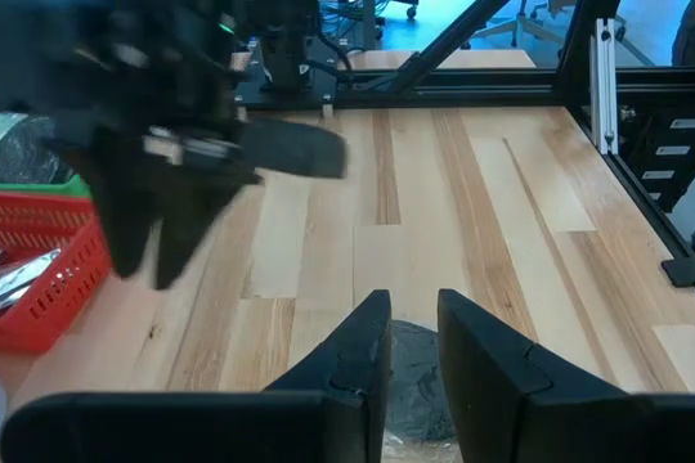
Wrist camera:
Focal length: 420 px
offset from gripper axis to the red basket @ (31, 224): Left 11.7in; down 2.0in.
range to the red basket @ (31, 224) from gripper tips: 14.7in.
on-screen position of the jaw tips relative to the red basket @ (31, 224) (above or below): Below.
